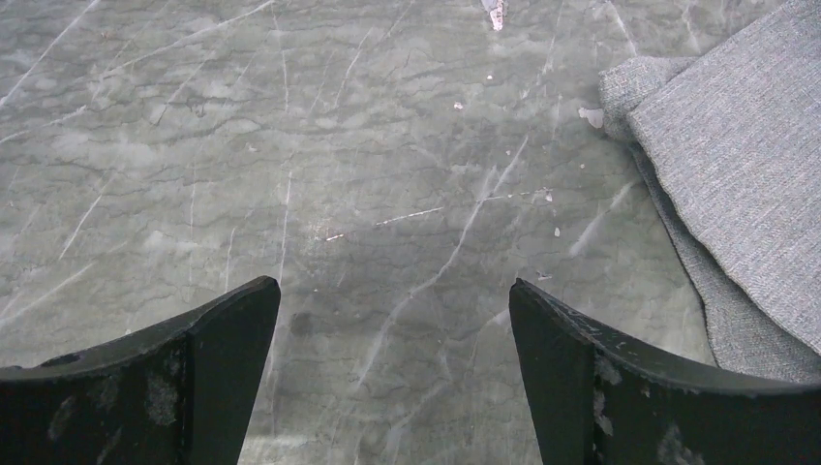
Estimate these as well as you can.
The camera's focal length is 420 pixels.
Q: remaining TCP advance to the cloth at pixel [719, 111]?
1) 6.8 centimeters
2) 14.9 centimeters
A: 1
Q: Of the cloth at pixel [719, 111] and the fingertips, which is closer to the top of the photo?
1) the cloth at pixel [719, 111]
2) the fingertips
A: 1
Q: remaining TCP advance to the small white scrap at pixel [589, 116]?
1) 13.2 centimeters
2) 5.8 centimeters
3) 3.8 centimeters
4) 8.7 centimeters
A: 4
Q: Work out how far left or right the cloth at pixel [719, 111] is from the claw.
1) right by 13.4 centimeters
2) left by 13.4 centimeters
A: 1
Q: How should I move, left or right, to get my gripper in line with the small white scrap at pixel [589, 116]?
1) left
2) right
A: 2
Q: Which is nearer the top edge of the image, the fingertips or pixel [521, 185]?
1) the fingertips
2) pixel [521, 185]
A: 2
